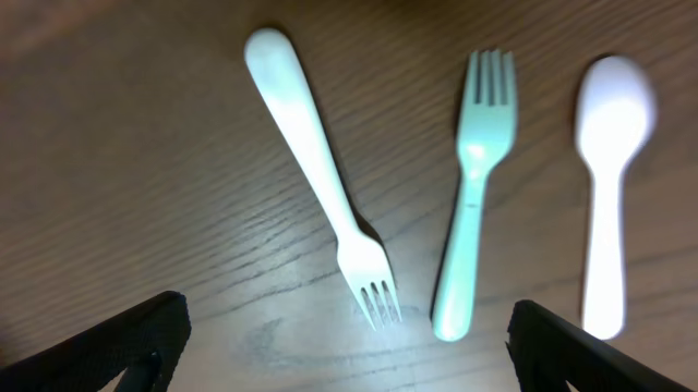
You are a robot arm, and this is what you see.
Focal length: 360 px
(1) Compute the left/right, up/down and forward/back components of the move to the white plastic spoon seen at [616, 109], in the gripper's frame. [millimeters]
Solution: 125 mm right, then 40 mm up, then 93 mm forward
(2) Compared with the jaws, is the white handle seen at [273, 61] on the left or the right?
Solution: Left
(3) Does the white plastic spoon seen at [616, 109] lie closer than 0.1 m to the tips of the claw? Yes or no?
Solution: No
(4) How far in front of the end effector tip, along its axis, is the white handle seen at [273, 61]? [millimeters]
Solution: 97 mm
